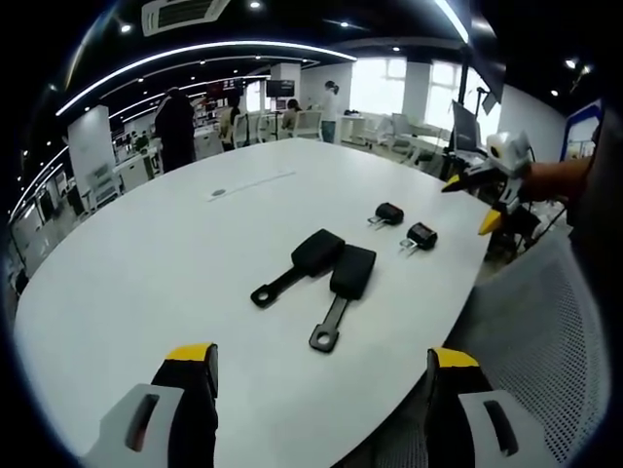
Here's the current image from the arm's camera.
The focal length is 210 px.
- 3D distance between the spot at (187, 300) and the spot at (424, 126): 443.2 centimetres
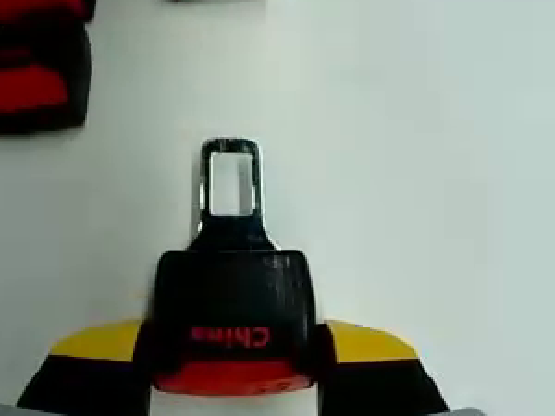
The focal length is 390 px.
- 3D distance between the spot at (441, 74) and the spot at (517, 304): 12.0 centimetres
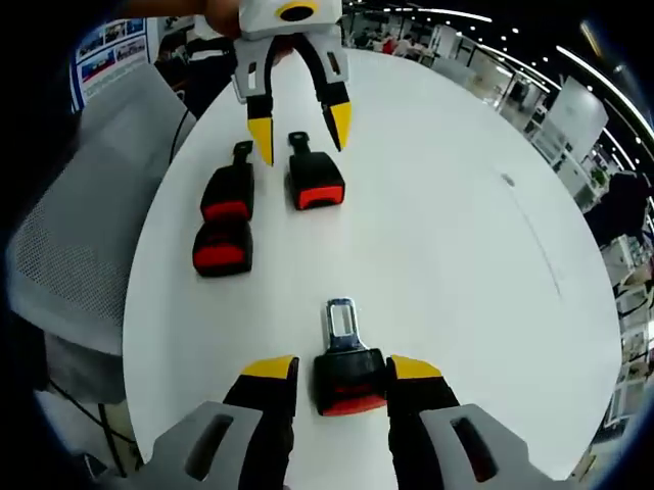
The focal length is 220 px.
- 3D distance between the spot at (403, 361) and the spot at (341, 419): 8.8 centimetres
